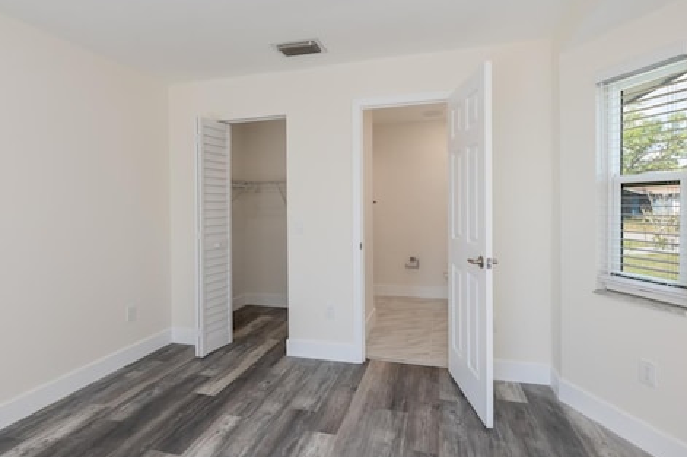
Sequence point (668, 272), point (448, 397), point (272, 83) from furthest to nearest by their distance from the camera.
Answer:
point (272, 83), point (448, 397), point (668, 272)

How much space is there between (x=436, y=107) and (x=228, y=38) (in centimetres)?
255

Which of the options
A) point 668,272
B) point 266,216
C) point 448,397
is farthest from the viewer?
point 266,216

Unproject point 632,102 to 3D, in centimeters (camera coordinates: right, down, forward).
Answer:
(164, -72, 222)

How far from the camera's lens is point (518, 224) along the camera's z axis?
9.25ft

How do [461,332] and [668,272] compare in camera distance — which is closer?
[668,272]

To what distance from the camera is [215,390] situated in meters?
2.68

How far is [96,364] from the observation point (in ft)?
9.23

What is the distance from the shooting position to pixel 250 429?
7.29ft

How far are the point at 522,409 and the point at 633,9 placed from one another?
2.34m

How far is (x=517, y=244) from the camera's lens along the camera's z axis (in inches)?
112

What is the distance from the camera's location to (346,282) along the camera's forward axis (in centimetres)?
318

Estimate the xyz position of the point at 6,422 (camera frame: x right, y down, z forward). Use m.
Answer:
(-1.99, 1.14, 2.21)

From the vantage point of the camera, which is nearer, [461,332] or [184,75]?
[461,332]

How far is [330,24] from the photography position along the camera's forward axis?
7.74 feet

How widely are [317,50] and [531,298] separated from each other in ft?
7.85

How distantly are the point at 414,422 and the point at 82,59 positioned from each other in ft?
11.0

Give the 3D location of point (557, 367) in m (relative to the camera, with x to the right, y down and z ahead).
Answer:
(1.45, 0.93, 2.69)

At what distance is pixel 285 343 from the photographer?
3.55 m

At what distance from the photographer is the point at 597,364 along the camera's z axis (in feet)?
7.75

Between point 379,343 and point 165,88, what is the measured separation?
3144 millimetres

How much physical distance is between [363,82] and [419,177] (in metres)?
2.46

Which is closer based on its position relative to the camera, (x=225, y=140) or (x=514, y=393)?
(x=514, y=393)
